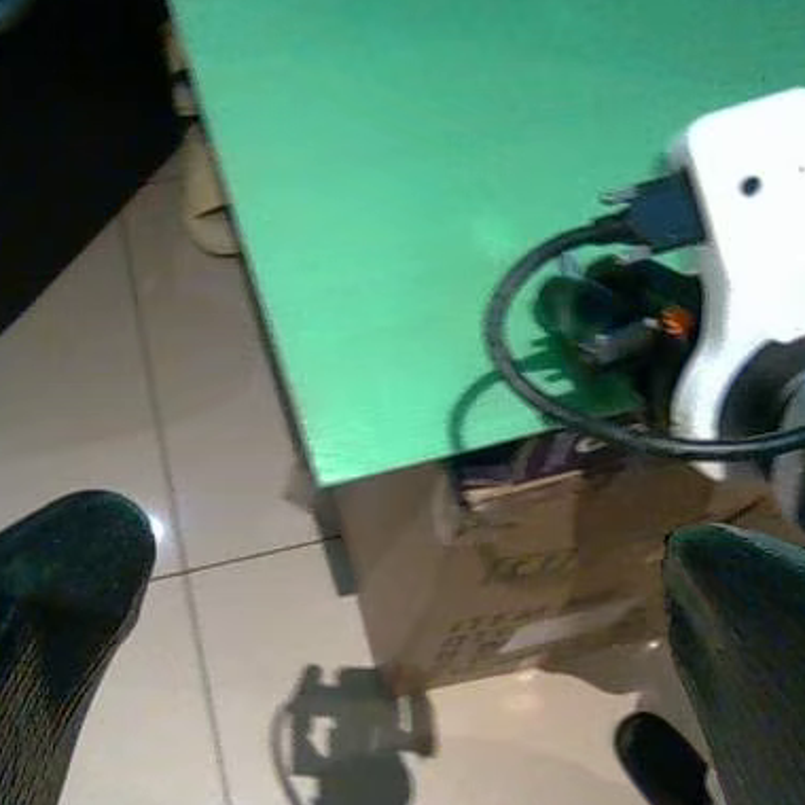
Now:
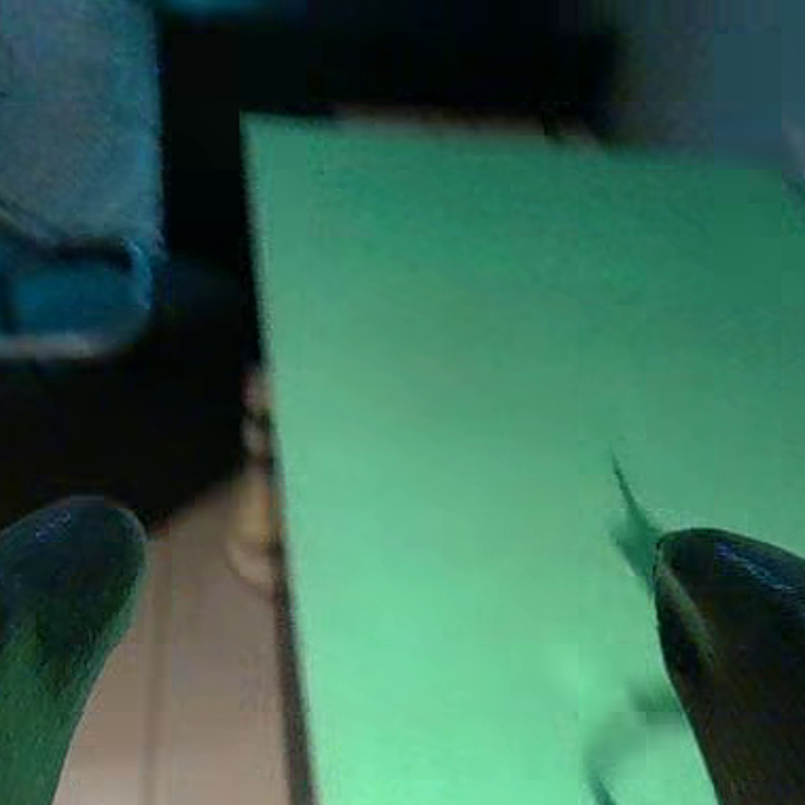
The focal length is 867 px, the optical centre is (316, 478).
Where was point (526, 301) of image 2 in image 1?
out of view
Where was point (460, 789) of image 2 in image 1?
[403, 344]
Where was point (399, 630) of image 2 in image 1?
[333, 225]
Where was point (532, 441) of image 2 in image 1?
[441, 21]
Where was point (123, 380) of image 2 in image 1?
[30, 58]
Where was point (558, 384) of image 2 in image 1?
out of view
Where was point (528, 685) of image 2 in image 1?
[454, 250]
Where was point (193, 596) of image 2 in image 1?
[161, 275]
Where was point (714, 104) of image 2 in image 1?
out of view
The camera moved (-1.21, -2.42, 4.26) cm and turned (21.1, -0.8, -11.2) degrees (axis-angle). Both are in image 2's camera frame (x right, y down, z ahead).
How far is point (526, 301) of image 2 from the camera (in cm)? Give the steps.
In image 1: out of view, so can't triangulate
Estimated depth ~ 51.1 cm
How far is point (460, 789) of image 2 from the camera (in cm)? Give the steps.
In image 1: (403, 344)
Lens distortion: small
Without the rotation = (403, 344) rotated by (-21.1, 0.8, 11.2) degrees = (410, 687)
Shift in y = 687 - 789 = -102 px
Pixels from centre = 687 - 478 = 209 px
Depth = (focal length * move down - pixels from centre * move ahead) / shift = (867 * (-2.42) - 209 * 4.26) / (-102) = (-2098.14 - 890.34) / (-102) = -2988.48 / (-102) = 29.3 cm
